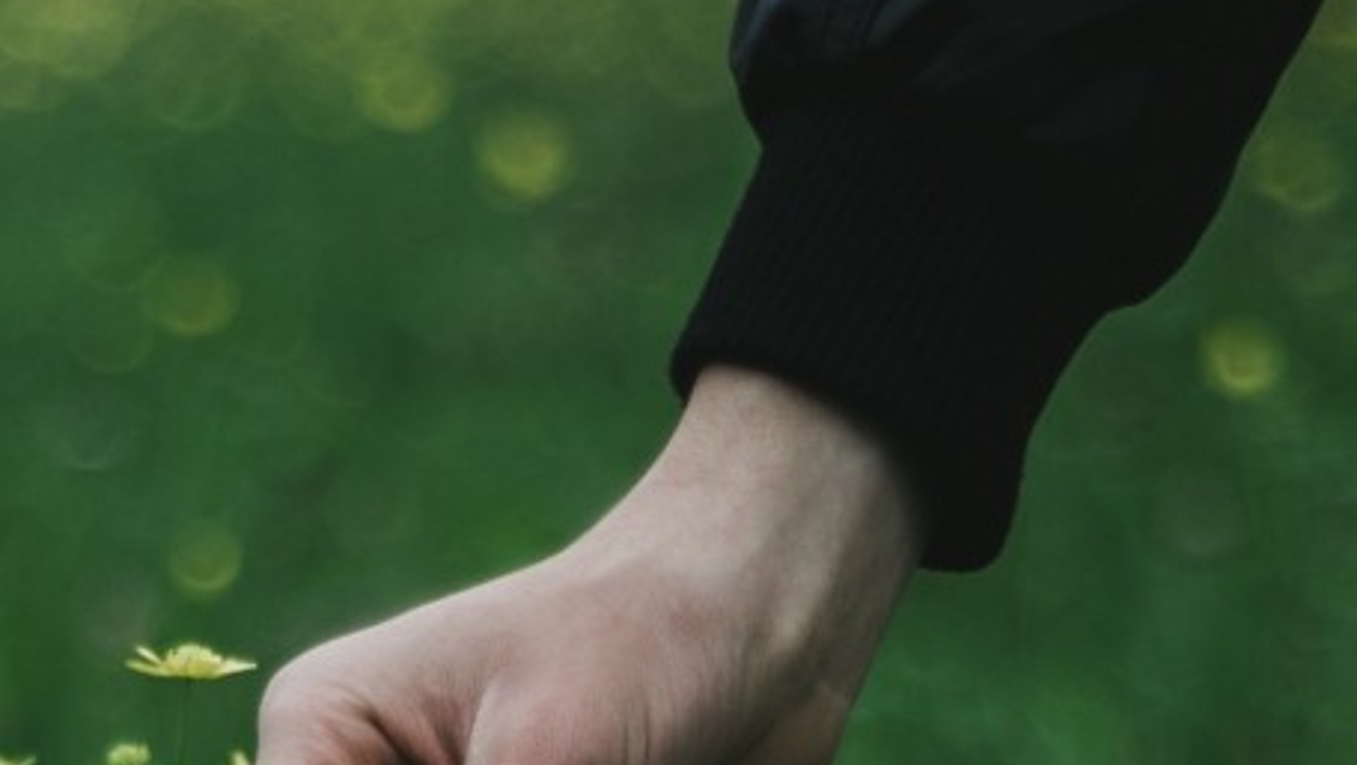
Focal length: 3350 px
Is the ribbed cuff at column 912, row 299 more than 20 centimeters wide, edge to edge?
No
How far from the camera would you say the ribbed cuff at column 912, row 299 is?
68.0 centimeters
